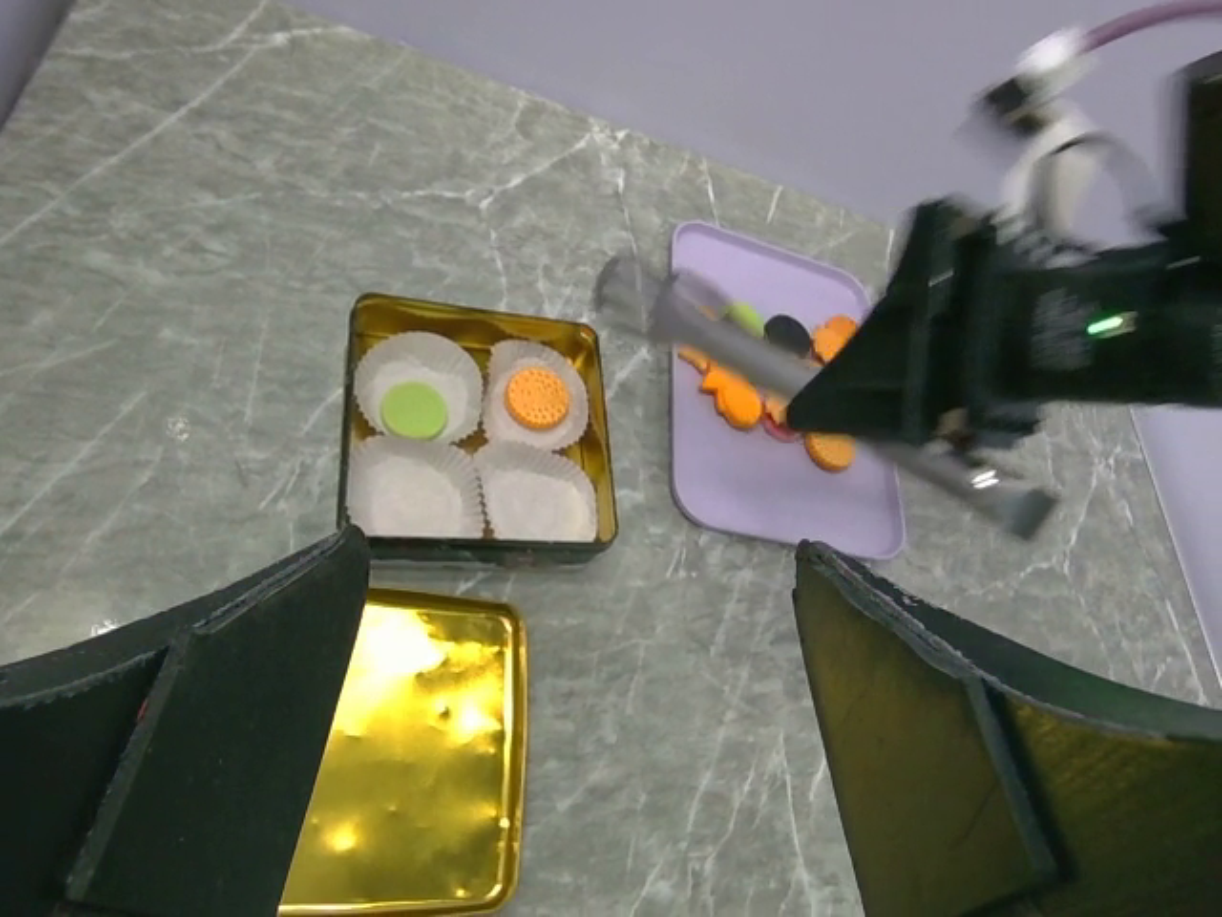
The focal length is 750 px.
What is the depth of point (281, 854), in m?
0.113
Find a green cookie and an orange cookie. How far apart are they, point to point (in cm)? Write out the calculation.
Green cookie: at (413, 407), depth ≈ 50.5 cm
Orange cookie: at (537, 398), depth ≈ 54.4 cm
Difference in the image plane ≈ 8.1 cm
Depth difference = 54.4 - 50.5 = 3.9 cm
Total distance = sqrt(difference in the image plane^2 + depth difference^2) = sqrt(8.1^2 + 3.9^2) = 9.0 cm
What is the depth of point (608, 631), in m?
0.510
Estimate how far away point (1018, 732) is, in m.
0.068
